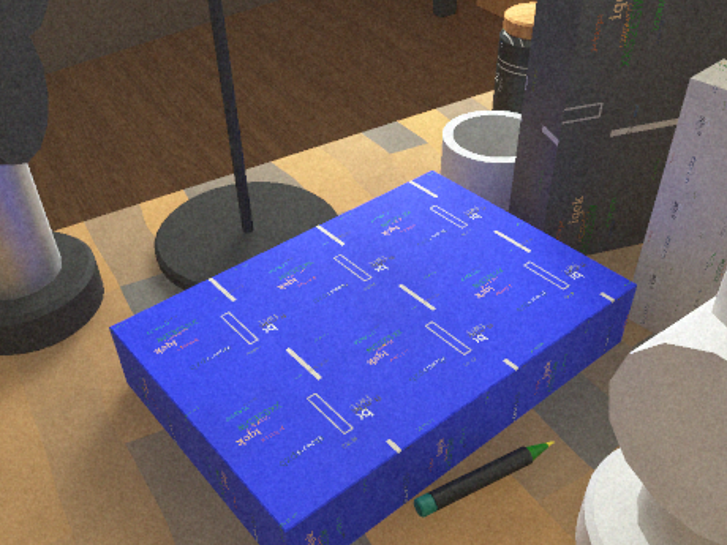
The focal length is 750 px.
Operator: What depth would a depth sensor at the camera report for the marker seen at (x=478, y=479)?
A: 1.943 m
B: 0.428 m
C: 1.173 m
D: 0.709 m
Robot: B
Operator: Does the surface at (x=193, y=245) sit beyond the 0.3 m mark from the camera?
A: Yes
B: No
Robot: A
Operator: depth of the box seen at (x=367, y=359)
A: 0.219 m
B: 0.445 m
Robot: B
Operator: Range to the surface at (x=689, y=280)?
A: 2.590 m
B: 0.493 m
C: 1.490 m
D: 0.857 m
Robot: B
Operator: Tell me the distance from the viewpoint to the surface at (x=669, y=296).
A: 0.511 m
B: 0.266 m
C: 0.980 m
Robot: A
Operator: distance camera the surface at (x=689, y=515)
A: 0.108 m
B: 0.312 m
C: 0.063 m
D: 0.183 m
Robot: B
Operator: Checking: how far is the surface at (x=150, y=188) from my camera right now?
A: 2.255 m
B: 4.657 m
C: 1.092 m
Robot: A
